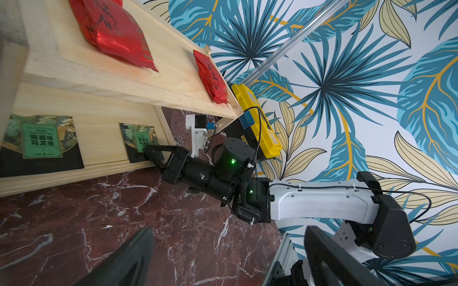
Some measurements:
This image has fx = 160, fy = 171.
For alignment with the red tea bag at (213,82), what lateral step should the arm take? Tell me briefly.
For the red tea bag at (213,82): 1.0 inches left.
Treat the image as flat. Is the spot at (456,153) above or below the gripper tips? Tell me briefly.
In the image, the spot at (456,153) is above the gripper tips.
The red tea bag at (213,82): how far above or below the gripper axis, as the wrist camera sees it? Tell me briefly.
A correction of 1.9 inches up.
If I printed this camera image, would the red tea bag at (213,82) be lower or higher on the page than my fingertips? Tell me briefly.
In the camera image, the red tea bag at (213,82) appears higher than the fingertips.
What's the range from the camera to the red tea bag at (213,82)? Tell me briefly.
11.3 inches.
